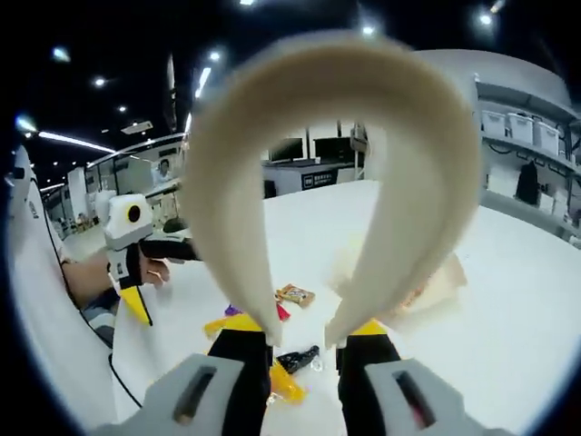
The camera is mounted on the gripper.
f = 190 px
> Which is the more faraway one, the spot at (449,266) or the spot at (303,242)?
the spot at (303,242)
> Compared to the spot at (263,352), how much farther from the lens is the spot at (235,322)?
2.1 cm
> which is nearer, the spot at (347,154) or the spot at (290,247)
the spot at (290,247)
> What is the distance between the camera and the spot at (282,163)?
284.7 cm
